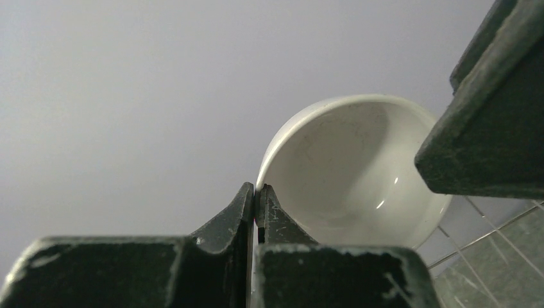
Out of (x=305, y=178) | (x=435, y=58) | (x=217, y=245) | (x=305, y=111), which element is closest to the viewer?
(x=217, y=245)

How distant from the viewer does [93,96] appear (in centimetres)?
39.9

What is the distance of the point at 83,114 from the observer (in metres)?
0.405

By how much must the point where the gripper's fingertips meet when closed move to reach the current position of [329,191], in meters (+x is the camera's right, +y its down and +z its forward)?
(0.044, 0.006, 0.032)

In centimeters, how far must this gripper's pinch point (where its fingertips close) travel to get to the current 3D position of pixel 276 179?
1.4

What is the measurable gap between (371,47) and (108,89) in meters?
0.391

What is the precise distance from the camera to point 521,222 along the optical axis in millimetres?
486

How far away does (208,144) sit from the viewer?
0.437 meters

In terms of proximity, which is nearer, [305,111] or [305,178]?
[305,111]

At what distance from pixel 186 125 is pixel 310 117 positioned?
0.336 meters

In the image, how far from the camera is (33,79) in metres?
0.384

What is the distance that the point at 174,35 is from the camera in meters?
0.385

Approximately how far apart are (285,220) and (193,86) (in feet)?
1.180

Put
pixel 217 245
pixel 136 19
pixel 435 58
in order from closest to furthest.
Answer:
pixel 217 245
pixel 136 19
pixel 435 58

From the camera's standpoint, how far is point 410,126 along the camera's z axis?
15.2cm

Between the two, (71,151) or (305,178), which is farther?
(71,151)

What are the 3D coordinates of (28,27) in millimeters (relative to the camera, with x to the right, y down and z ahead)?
(-323, -170, 365)

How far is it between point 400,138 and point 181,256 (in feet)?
0.509

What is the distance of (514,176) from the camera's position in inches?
2.16

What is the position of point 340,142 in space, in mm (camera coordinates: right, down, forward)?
(42, -8, 169)

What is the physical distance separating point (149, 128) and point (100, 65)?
0.107 meters

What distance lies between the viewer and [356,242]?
0.174 m

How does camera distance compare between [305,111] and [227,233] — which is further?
[305,111]

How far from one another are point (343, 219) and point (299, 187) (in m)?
0.039

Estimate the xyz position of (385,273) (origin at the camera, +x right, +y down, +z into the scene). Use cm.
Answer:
(1.3, 1.4, 3.2)

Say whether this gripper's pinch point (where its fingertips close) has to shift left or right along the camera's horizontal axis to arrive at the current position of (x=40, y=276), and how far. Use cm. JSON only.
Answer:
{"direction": "left", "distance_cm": 2.1}

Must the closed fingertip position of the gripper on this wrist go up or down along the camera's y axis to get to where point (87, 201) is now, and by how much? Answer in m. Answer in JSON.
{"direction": "down", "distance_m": 0.058}
